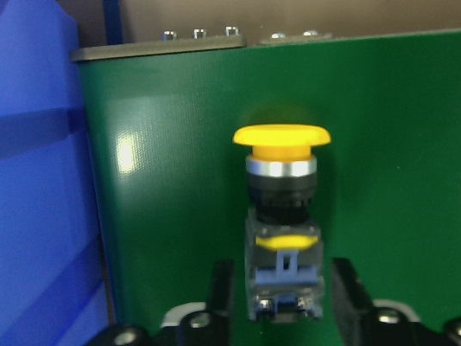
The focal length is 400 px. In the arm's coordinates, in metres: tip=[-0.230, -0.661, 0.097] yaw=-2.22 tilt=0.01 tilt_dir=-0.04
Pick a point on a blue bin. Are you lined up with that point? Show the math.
Blue bin: at (37, 287)
Where the gripper would land: (279, 274)
Offset right in the image ≈ -0.103 m
Offset up in the image ≈ -0.003 m
Image right, in the arm's axes = (cos(yaw), sin(yaw)) = (cos(-2.22), sin(-2.22)) = (-0.605, -0.797)
Image up, in the arm's axes = (-sin(yaw), cos(yaw)) = (0.797, -0.605)
Move = offset right × image right + offset up × image up = -0.103 × (-0.605, -0.797) + (-0.003) × (0.797, -0.605) = (0.060, 0.084) m
New position = tip + move = (-0.230, -0.661) + (0.060, 0.084) = (-0.170, -0.577) m
Distance to move = √(0.060² + 0.084²) = 0.103 m
Lined up (within 0.02 m)? 0.103 ≥ 0.02, so no
